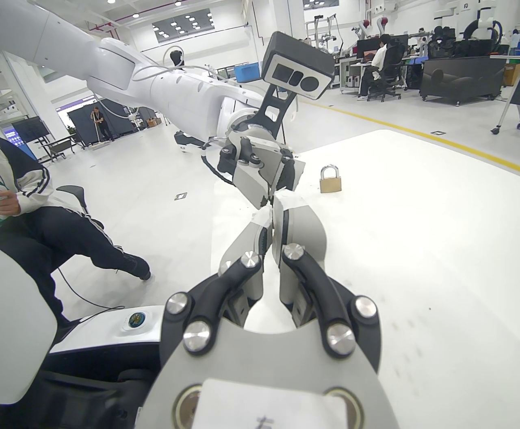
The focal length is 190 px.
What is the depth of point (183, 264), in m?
1.216
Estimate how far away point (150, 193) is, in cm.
216.7
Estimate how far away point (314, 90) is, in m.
0.195
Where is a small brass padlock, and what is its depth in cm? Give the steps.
Position in the image: (331, 183)
Edges: (320, 178), (340, 178)
Size in pixels = 340 - 320 = 20 px
True size ~ 4.1 cm
Depth = focal length * true size / size in pixels = 190 * 4.1 / 20 = 38.9 cm
